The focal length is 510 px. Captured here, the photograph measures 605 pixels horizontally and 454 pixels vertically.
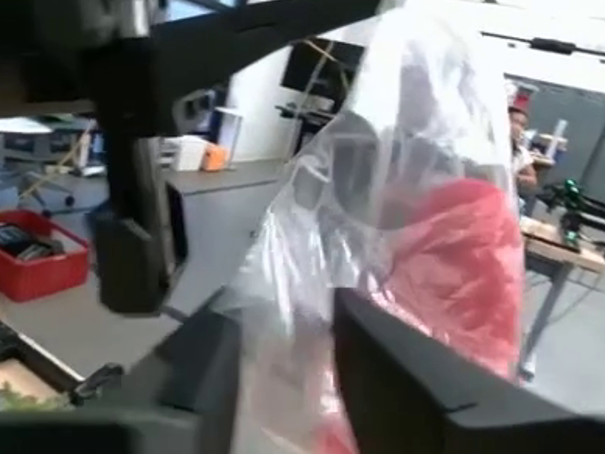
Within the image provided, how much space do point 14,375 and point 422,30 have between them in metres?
0.694

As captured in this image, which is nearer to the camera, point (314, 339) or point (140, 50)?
point (314, 339)

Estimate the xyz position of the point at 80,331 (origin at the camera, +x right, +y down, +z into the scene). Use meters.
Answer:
(-1.005, 0.475, 2.172)

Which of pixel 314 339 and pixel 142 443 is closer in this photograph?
pixel 142 443

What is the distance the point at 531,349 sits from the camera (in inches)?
120.71

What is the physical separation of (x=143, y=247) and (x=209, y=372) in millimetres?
84

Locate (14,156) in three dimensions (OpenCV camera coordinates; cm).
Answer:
(-191.6, -47.1, 313.6)

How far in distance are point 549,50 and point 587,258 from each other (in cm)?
245.3

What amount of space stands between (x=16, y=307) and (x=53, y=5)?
2.479 metres

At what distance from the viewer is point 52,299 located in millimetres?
2359

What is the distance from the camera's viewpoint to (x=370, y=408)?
0.083 meters

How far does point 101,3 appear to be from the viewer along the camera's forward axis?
4.92 inches

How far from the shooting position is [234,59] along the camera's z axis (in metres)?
0.137

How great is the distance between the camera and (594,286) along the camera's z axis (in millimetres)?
4865

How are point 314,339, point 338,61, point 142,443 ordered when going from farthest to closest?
point 338,61 → point 314,339 → point 142,443

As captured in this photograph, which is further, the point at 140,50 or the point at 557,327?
the point at 557,327

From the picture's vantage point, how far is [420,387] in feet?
0.218

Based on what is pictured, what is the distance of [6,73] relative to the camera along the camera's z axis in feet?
0.426

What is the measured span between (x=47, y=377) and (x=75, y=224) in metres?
2.843

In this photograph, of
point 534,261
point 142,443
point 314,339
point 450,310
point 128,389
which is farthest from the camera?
point 534,261

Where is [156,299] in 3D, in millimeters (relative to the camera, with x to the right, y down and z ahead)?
(-45, 22, 149)

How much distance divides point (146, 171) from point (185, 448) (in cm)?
11.0

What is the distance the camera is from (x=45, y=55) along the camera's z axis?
0.415ft
